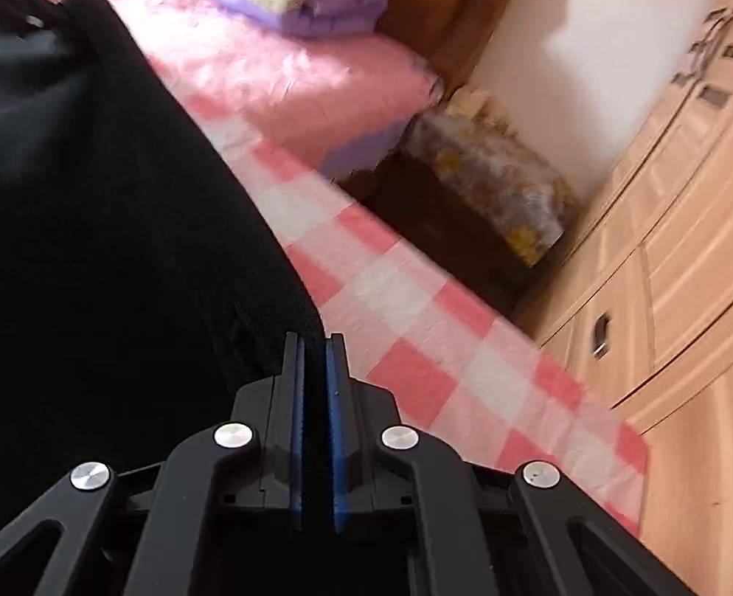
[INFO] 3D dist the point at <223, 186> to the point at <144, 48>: 768mm
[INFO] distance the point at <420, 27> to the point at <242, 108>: 935mm
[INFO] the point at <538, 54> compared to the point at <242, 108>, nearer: The point at <242, 108>
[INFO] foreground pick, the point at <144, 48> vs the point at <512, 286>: The point at <144, 48>
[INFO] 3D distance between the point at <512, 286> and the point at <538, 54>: 802mm
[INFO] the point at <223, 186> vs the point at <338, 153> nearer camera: The point at <223, 186>
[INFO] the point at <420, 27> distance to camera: 1315mm
